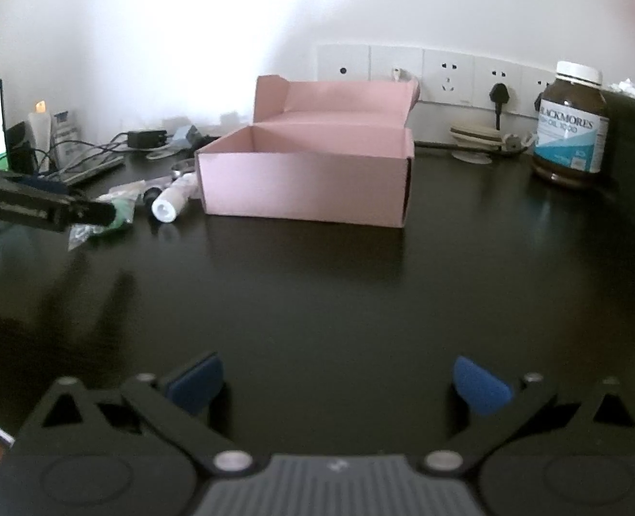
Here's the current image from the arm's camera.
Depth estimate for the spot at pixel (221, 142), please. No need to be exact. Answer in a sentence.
The spot at pixel (221, 142) appears at a camera distance of 31 cm.
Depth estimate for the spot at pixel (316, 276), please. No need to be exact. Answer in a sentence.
The spot at pixel (316, 276) appears at a camera distance of 22 cm.
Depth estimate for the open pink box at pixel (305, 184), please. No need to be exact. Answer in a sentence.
The open pink box at pixel (305, 184) appears at a camera distance of 27 cm.
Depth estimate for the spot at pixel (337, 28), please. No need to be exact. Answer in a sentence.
The spot at pixel (337, 28) appears at a camera distance of 49 cm.
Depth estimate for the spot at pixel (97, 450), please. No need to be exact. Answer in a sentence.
The spot at pixel (97, 450) appears at a camera distance of 5 cm.
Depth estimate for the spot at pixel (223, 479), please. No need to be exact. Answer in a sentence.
The spot at pixel (223, 479) appears at a camera distance of 5 cm.
